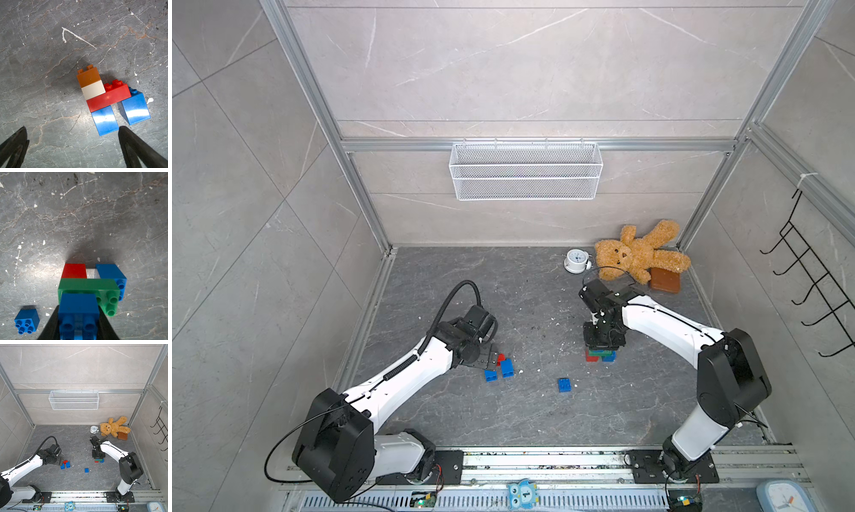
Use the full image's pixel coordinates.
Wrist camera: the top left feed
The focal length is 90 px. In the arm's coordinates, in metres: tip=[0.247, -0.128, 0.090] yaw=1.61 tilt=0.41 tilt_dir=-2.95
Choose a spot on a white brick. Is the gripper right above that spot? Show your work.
White brick: pixel (93, 90)
Spot straight below the gripper: (76, 107)
Offset right in the image ≈ 0.025 m
Offset up in the image ≈ 0.034 m
Image right, in the arm's axes = (cos(yaw), sin(yaw)) = (cos(1.61), sin(1.61)) = (-0.039, 0.999)
Image up, in the arm's axes = (-sin(yaw), cos(yaw)) = (-0.999, -0.039)
Move = offset right · image right + offset up · image up = 0.025 · (-0.039, 0.999) + 0.034 · (-0.999, -0.039) = (-0.035, 0.024) m
New position = tip + move = (0.247, -0.128) + (-0.035, 0.024) = (0.212, -0.104) m
Distance to move = √((-0.035)² + 0.024²) = 0.042 m
Lined up (within 0.02 m)? 0.042 ≥ 0.02, so no
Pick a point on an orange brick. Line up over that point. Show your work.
Orange brick: pixel (88, 77)
Spot straight below the gripper: (76, 107)
Offset right in the image ≈ 0.019 m
Offset up in the image ≈ 0.052 m
Image right, in the arm's axes = (cos(yaw), sin(yaw)) = (cos(1.61), sin(1.61)) = (-0.039, 0.999)
Image up, in the arm's axes = (-sin(yaw), cos(yaw)) = (-0.999, -0.039)
Move = offset right · image right + offset up · image up = 0.019 · (-0.039, 0.999) + 0.052 · (-0.999, -0.039) = (-0.053, 0.017) m
New position = tip + move = (0.247, -0.128) + (-0.053, 0.017) = (0.194, -0.111) m
Distance to move = √((-0.053)² + 0.017²) = 0.056 m
Lined up already (within 0.02 m)? 0.056 ≥ 0.02, so no
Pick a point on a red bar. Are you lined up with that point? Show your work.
Red bar: pixel (109, 97)
Spot straight below the gripper: (76, 107)
Offset right in the image ≈ 0.048 m
Offset up in the image ≈ 0.024 m
Image right, in the arm's axes = (cos(yaw), sin(yaw)) = (cos(1.61), sin(1.61)) = (-0.039, 0.999)
Image up, in the arm's axes = (-sin(yaw), cos(yaw)) = (-0.999, -0.039)
Move = offset right · image right + offset up · image up = 0.048 · (-0.039, 0.999) + 0.024 · (-0.999, -0.039) = (-0.026, 0.047) m
New position = tip + move = (0.247, -0.128) + (-0.026, 0.047) = (0.221, -0.081) m
Distance to move = √((-0.026)² + 0.047²) = 0.054 m
Lined up (within 0.02 m)? 0.054 ≥ 0.02, so no
